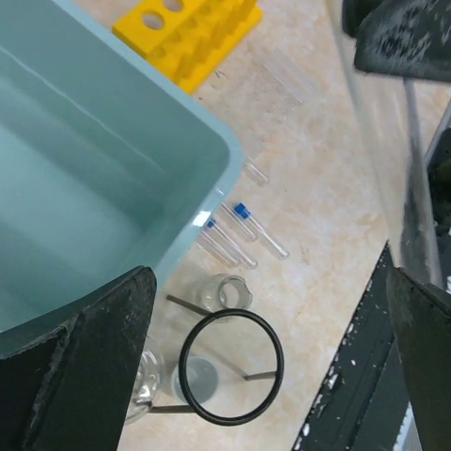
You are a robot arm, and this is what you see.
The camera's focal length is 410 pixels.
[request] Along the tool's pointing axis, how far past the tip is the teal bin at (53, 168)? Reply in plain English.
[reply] Ignoring sideways offset, the teal bin at (53, 168) is ahead of the fingertips along the tool axis by 21.3 centimeters.
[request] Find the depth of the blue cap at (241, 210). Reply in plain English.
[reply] The estimated depth of the blue cap at (241, 210) from the camera is 46.1 centimeters.
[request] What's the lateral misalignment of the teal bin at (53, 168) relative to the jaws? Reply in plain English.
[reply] The left-right offset of the teal bin at (53, 168) with respect to the end effector is 21.0 centimeters left.
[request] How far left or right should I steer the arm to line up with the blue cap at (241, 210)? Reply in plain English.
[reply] Measured sideways from the fingers, the position of the blue cap at (241, 210) is 3.2 centimeters left.
